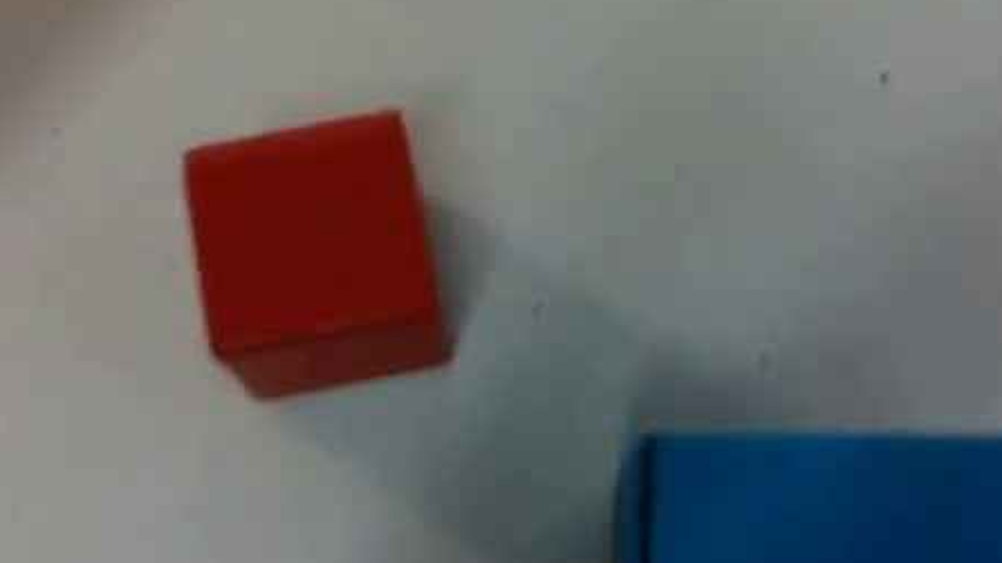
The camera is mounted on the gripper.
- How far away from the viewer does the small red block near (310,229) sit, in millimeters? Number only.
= 173
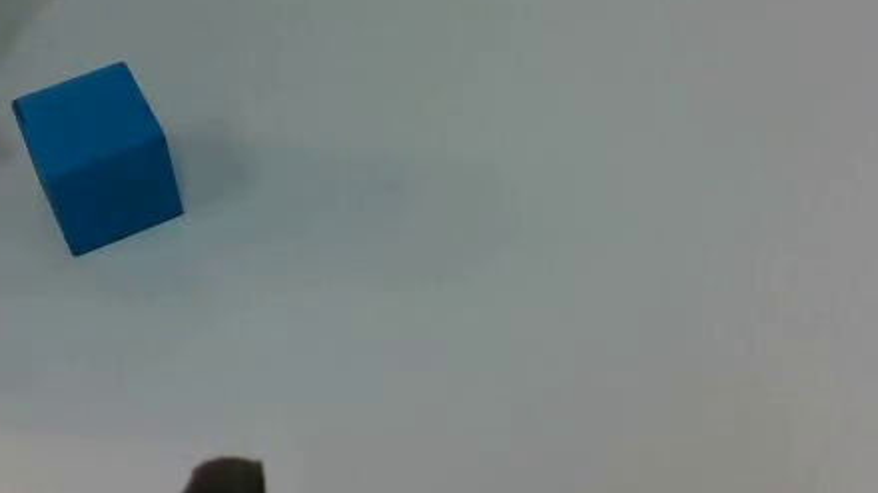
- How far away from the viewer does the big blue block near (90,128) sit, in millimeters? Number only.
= 474
